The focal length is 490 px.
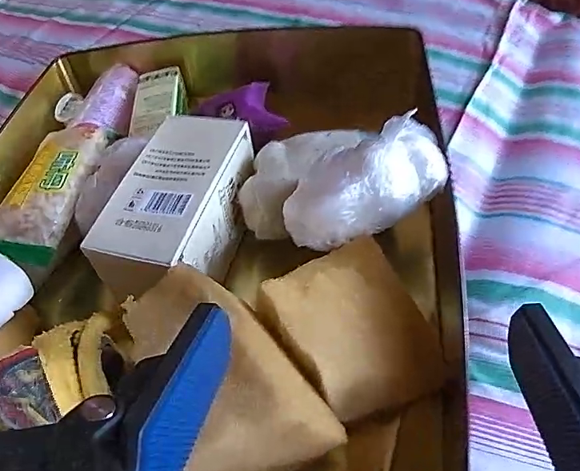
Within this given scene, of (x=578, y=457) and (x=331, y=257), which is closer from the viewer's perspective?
(x=578, y=457)

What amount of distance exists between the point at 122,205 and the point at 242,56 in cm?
15.5

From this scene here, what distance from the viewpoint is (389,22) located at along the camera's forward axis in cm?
38.4

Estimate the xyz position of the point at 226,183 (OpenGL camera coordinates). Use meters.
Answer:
(-0.031, 0.025, -0.236)

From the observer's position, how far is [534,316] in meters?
0.10

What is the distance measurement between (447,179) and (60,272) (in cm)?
22.6

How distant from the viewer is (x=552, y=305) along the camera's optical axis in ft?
0.72

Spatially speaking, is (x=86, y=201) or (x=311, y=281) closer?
(x=311, y=281)

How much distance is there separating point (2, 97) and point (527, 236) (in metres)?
0.47

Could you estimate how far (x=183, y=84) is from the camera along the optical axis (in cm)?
34.5

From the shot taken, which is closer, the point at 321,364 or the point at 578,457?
the point at 578,457

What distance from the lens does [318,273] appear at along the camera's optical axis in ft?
0.68

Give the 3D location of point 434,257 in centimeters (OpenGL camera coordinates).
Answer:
(7.2, -1.2, -24.0)

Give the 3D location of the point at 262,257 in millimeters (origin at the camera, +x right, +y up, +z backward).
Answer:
(-15, -12, -262)

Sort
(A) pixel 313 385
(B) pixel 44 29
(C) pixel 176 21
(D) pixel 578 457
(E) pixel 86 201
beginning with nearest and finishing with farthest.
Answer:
1. (D) pixel 578 457
2. (A) pixel 313 385
3. (E) pixel 86 201
4. (C) pixel 176 21
5. (B) pixel 44 29

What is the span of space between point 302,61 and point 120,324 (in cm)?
20.8

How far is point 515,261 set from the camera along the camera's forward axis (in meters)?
0.24

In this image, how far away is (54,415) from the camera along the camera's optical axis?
0.17 m

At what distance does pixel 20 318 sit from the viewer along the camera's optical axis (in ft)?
0.74

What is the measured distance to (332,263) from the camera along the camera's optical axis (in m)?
0.21

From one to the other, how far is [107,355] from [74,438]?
0.428 feet

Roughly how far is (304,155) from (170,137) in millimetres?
72

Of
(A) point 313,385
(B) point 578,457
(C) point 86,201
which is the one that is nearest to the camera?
(B) point 578,457
